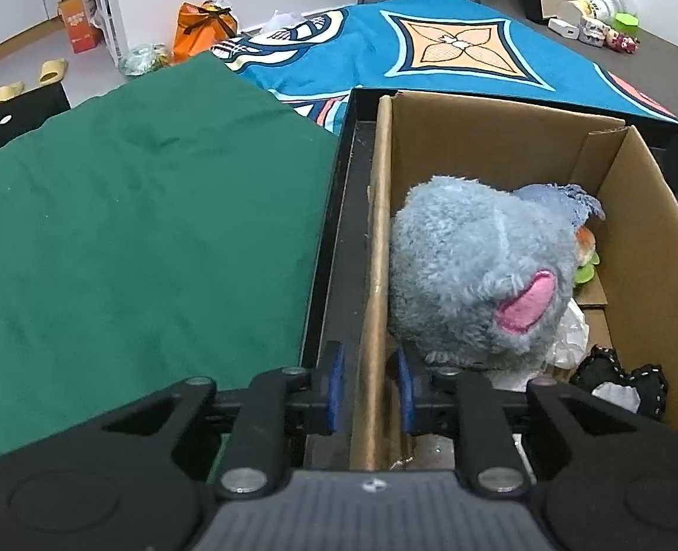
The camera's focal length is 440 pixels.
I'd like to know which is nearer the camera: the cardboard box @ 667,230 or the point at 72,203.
The cardboard box @ 667,230.
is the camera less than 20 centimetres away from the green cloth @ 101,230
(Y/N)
N.
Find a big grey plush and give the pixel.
473,266
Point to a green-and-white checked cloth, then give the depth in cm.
No green-and-white checked cloth in view.
